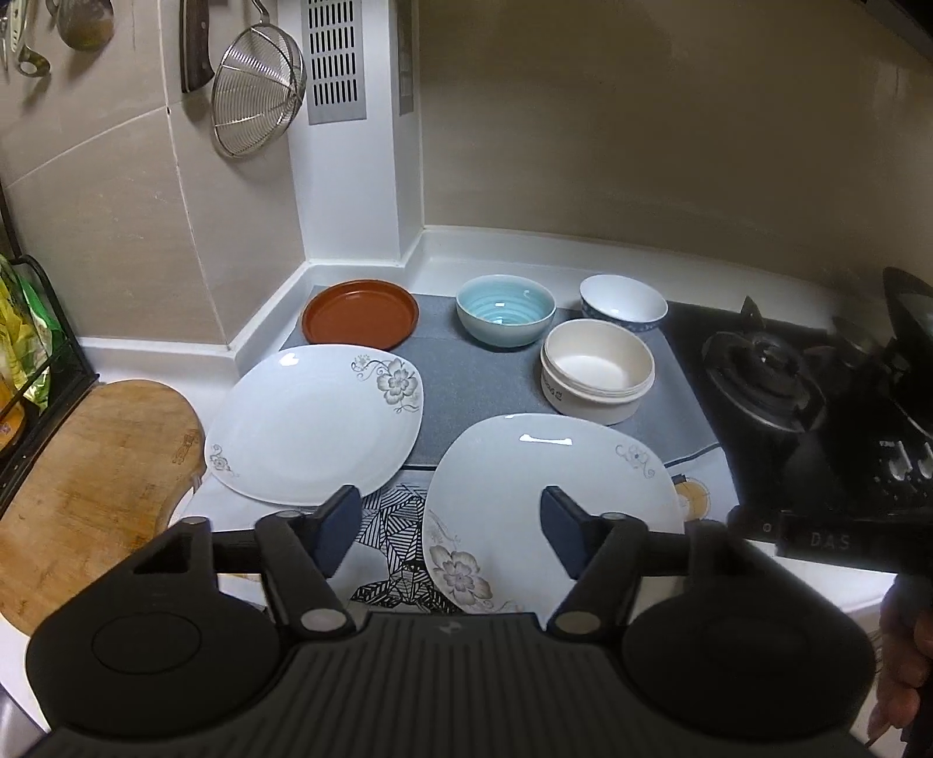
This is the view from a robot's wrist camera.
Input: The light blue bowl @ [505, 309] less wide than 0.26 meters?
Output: Yes
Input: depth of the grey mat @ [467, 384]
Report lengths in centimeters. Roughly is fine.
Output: 47 centimeters
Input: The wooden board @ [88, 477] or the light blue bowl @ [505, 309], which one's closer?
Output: The wooden board
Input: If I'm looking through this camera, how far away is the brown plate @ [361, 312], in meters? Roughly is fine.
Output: 0.56 meters
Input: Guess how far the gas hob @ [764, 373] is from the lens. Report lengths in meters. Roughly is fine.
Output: 0.43 meters
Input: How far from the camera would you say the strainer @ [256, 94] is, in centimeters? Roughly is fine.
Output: 32 centimeters
